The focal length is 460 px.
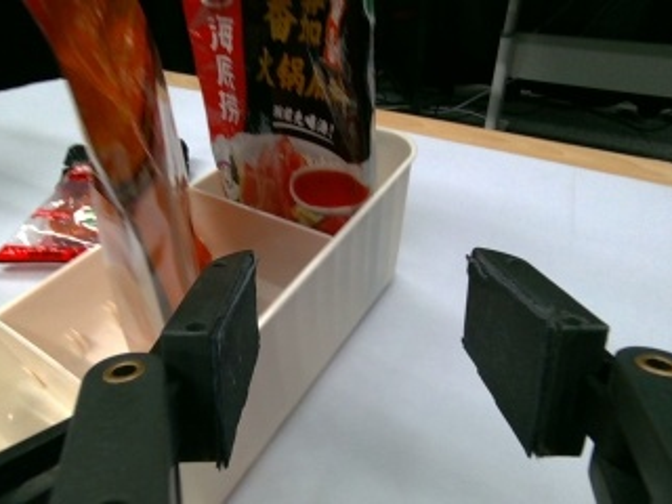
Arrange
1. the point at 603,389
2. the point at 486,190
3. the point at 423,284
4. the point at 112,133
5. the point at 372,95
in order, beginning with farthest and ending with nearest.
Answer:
the point at 486,190, the point at 423,284, the point at 372,95, the point at 112,133, the point at 603,389

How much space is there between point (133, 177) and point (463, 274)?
9.37 inches

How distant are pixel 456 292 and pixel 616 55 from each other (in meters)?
1.556

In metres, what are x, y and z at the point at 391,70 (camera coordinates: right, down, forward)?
(0.249, -0.815, 2.051)

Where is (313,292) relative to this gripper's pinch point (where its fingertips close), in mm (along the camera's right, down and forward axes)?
(-15, 10, 75)

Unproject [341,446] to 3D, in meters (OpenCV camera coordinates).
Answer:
(0.002, 0.092, 0.217)

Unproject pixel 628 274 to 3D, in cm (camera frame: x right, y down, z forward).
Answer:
(18.8, 1.4, 29.6)

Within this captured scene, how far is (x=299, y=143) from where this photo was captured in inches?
9.04

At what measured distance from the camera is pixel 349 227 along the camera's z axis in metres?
0.195

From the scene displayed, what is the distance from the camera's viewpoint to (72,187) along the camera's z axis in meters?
0.366

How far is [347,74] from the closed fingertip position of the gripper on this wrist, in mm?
108

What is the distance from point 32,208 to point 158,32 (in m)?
1.302

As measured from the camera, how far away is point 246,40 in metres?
0.238

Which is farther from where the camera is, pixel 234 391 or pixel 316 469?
pixel 316 469

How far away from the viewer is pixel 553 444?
75 millimetres

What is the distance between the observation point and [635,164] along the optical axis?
42.3 centimetres

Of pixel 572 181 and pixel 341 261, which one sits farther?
pixel 572 181

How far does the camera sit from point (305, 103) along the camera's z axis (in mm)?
222

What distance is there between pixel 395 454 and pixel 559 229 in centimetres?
20.8

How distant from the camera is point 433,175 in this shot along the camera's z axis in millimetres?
389

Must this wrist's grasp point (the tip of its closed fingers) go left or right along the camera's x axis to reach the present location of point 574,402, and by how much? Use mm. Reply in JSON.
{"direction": "right", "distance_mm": 32}

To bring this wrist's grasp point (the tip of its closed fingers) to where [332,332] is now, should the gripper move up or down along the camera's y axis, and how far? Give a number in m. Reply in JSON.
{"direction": "down", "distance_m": 0.034}

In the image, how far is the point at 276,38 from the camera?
222 mm

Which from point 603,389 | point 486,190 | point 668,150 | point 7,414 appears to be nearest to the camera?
point 603,389

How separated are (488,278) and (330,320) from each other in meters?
0.136

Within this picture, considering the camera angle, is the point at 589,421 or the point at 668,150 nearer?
the point at 589,421

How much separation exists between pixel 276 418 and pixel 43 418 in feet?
0.404
